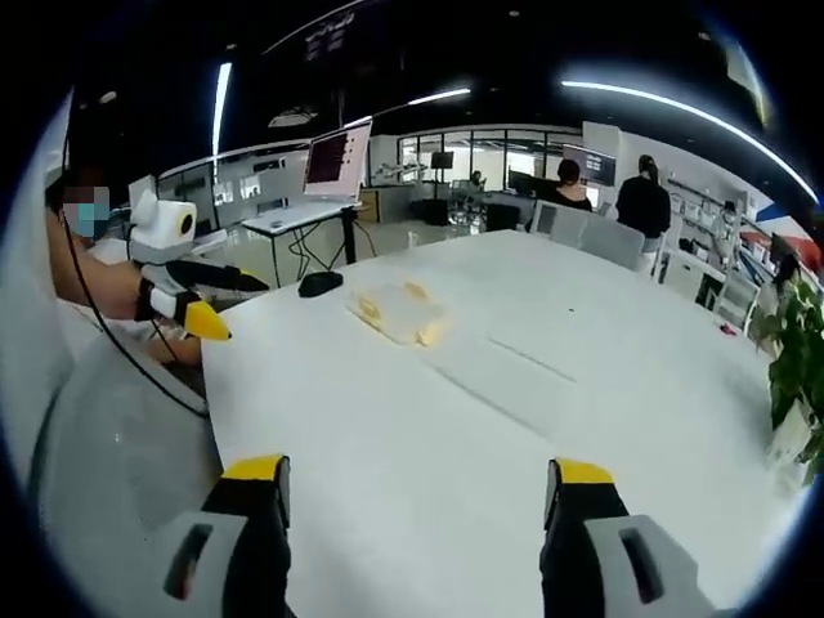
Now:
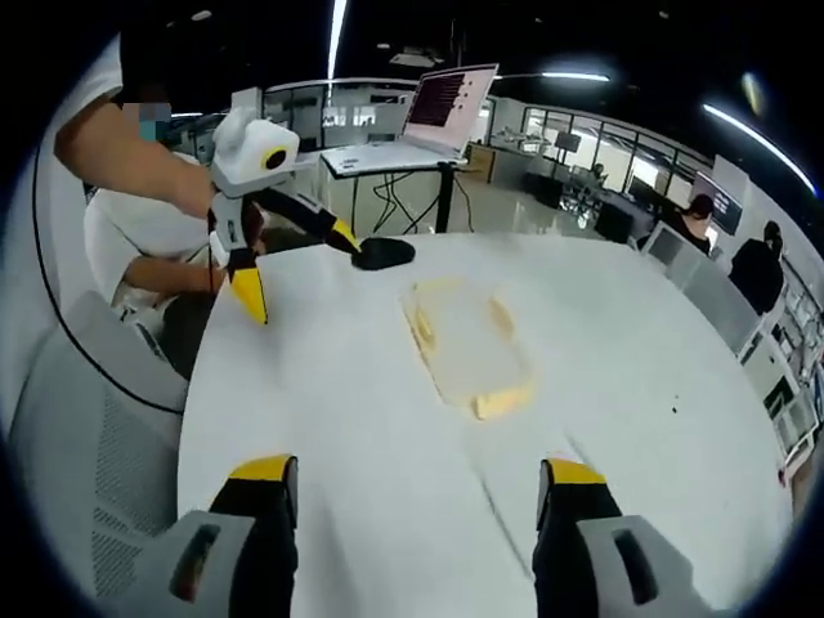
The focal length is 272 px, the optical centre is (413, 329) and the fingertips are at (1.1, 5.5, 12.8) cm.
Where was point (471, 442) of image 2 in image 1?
[425, 358]
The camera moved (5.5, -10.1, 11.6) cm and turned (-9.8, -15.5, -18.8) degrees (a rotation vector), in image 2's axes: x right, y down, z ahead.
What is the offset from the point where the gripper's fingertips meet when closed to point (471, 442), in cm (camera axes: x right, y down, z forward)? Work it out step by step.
In image 1: (425, 358)
Lens distortion: too large to triangulate
Depth ≈ 21.9 cm
Right of the camera ≈ 5.0 cm
Down from the camera ≈ 9.8 cm
Offset = (right, down, depth) - fingertips = (5.0, 9.8, 21.9) - (1.1, 5.5, 12.8) = (3.9, 4.3, 9.1) cm
If I closed now, would that point be between the fingertips? no
